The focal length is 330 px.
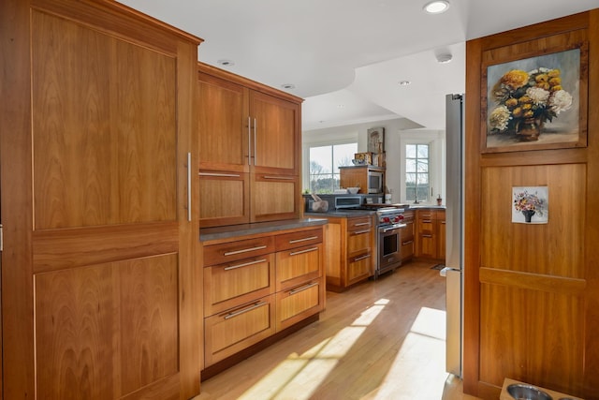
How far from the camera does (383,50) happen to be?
88.6 inches

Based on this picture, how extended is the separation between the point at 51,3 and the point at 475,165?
231 centimetres

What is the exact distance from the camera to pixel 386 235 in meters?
4.79

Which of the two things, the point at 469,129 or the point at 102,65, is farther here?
the point at 469,129

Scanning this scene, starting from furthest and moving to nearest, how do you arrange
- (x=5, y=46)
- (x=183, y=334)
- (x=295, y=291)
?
(x=295, y=291) → (x=183, y=334) → (x=5, y=46)

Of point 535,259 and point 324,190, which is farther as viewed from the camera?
point 324,190

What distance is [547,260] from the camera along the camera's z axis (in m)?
1.82

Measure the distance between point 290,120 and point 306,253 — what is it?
135 cm

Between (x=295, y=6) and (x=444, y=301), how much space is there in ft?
11.0

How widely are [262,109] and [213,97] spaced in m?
0.55

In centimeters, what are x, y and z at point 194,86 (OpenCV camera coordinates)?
(-64, -69, 200)

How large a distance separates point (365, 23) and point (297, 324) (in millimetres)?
2392

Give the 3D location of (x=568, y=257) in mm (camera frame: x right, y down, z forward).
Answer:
(1440, 306, 1766)

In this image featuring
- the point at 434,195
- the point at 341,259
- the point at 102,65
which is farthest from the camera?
the point at 434,195

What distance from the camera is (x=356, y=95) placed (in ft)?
16.5

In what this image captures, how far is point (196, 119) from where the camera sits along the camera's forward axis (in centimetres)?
202

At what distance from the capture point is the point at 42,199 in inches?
56.3

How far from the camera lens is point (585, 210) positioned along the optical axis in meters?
1.71

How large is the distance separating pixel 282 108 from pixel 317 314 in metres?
2.03

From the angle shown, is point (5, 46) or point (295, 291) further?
point (295, 291)

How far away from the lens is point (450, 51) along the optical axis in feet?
9.53

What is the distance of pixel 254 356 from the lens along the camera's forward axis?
2.50 metres

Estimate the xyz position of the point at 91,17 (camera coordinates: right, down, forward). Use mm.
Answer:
(-979, -858, 1551)
